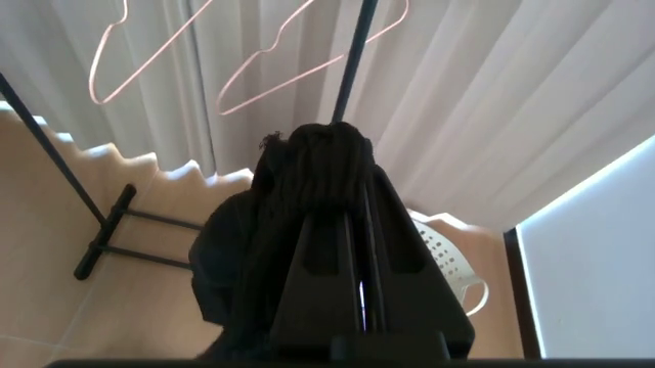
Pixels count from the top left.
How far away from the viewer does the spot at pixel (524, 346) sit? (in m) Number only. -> 1.33
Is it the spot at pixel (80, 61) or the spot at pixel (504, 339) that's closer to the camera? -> spot at pixel (80, 61)
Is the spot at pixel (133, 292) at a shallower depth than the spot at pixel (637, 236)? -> No.
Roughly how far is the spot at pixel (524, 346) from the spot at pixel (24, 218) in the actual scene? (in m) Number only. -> 2.04
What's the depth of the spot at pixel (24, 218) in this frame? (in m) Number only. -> 1.28
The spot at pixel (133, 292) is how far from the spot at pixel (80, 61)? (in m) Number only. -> 0.82
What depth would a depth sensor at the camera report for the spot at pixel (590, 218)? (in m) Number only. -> 1.18
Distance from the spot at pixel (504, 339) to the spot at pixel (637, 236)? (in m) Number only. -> 0.63
